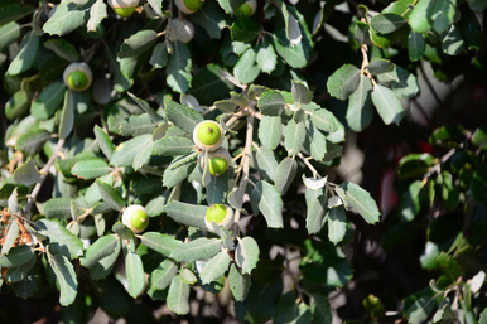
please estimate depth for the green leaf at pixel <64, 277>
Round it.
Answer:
53 cm.
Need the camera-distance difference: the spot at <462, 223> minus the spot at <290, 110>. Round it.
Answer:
11 cm.
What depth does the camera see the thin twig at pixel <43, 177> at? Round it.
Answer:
58 cm.
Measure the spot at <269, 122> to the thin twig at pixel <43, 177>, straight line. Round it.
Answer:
14 cm.
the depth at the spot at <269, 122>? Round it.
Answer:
52 cm.
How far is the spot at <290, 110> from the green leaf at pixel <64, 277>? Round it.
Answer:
15 cm.
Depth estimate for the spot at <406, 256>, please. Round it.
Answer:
67 cm.
